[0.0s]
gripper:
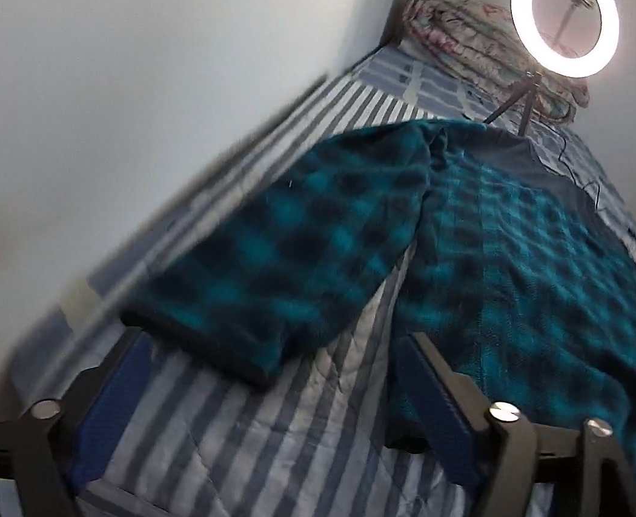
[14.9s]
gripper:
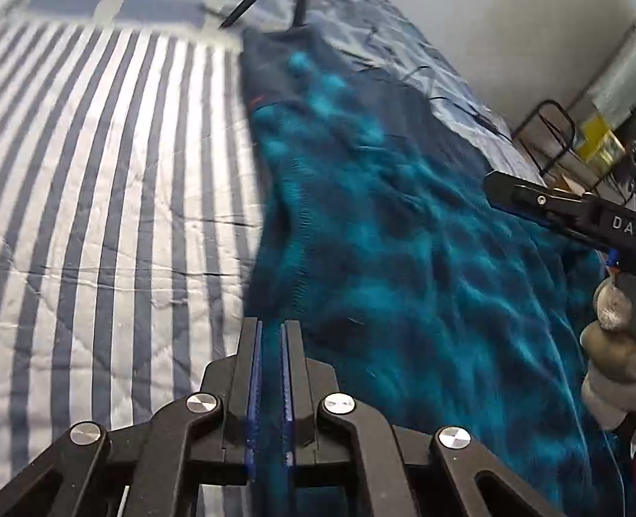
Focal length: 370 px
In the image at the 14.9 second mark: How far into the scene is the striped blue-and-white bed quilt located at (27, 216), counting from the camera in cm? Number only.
18.0
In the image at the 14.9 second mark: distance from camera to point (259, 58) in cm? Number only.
35.5
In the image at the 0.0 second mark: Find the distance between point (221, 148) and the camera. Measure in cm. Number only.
38.3
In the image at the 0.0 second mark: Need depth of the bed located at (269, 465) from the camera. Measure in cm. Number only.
19.8
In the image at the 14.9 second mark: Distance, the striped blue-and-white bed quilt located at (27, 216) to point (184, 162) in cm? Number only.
12.1
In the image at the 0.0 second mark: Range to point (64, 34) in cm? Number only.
13.0
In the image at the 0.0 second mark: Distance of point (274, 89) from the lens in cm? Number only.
44.9
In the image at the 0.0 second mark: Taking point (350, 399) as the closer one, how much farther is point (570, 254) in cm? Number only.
23.3
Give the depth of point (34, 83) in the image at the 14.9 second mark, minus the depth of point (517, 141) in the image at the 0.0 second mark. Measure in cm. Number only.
-40.9
